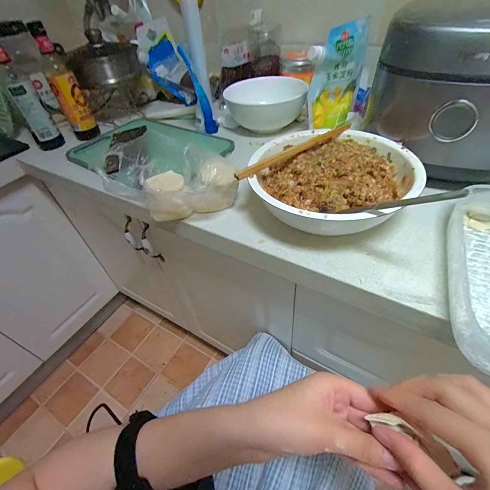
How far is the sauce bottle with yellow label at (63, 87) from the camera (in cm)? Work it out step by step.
Endpoints: (33, 21), (90, 139)
Actual span: about 32.2 cm
Span in pixels = sqrt((90 - 33)^2 + (139 - 21)^2) = 131 px
Focal length: about 280 px
Depth = focal length * actual span / span in pixels = 280 * 32.2 / 131 = 68.8 cm
